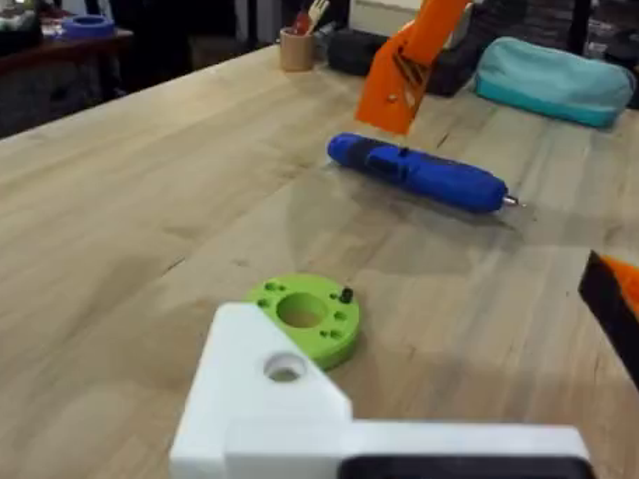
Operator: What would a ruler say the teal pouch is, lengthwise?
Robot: About 9.0 inches.
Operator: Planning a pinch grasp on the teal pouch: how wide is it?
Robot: About 3.8 inches.
